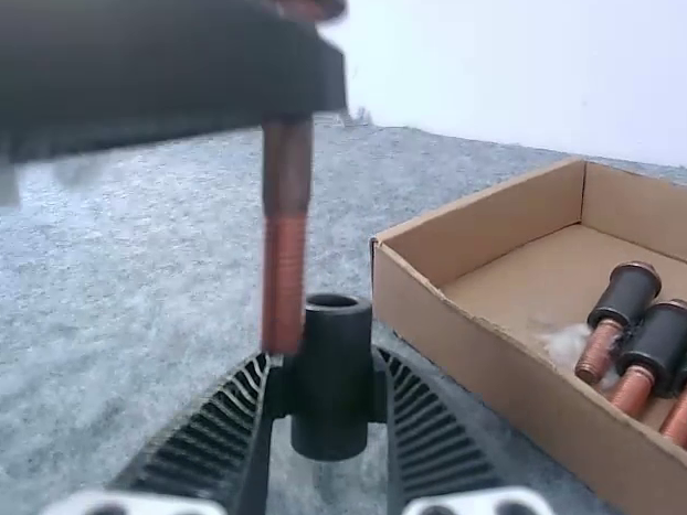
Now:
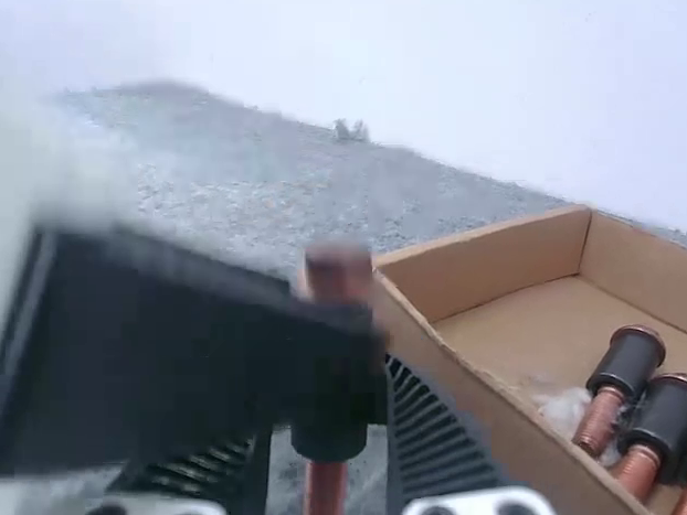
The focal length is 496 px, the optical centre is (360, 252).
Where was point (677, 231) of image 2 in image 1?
[682, 167]
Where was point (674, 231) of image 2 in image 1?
[679, 167]
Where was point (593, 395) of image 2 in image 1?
[593, 328]
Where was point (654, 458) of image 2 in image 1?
[649, 376]
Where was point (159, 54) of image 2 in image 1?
hidden
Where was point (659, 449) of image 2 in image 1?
[653, 368]
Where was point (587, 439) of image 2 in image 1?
[587, 367]
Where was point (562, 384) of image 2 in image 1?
[565, 322]
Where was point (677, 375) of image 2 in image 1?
[670, 301]
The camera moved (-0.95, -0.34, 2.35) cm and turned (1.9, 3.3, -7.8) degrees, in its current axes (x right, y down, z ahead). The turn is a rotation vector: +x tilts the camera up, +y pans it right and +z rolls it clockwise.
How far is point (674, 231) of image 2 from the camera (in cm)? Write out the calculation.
Match in image 1: (679, 167)
Lens distortion: small
Corrected for the turn = (679, 167) rotated by (-1.9, -3.3, 7.8) degrees = (646, 227)
Parallax in x = 646 − 674 = -28 px
Pixels from centre = 646 − 360 = 286 px
Depth = (focal length × move right − pixels from centre × move ahead) / parallax = (496 × (-0.95) − 286 × 2.35) / (-28) = (-471.2 − 672.1) / (-28) = -1143.3 / (-28) = 40.8 cm
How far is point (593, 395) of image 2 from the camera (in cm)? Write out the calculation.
Match in image 1: (593, 328)
Lens distortion: small
Corrected for the turn = (593, 328) rotated by (-1.9, -3.3, 7.8) degrees = (547, 371)
Parallax in x = 547 − 593 = -46 px
Pixels from centre = 547 − 360 = 187 px
Depth = (focal length × move right − pixels from centre × move ahead) / parallax = (496 × (-0.95) − 187 × 2.35) / (-46) = (-471.2 − 439.45) / (-46) = -910.65 / (-46) = 19.8 cm
